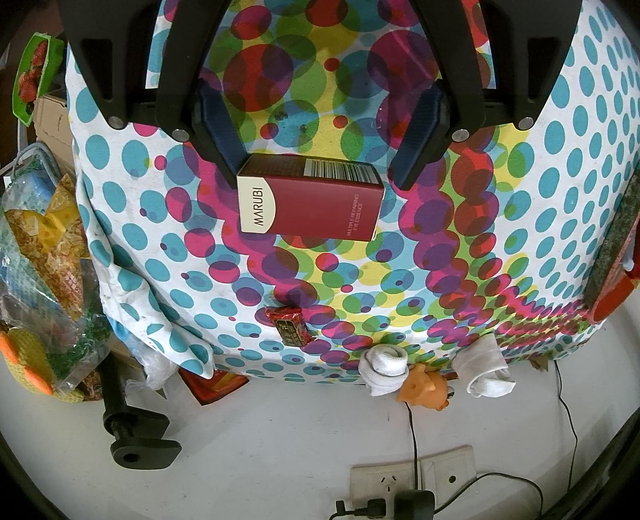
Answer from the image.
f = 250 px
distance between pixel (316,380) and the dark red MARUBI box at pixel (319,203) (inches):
9.9
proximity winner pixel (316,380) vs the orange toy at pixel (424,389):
orange toy at pixel (424,389)
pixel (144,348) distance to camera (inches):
7.2
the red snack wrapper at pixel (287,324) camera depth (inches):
6.7
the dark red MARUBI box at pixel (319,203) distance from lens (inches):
4.0
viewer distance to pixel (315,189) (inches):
3.8
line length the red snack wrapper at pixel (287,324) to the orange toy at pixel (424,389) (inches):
7.0
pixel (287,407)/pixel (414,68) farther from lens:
pixel (287,407)
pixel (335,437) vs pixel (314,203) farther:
pixel (335,437)
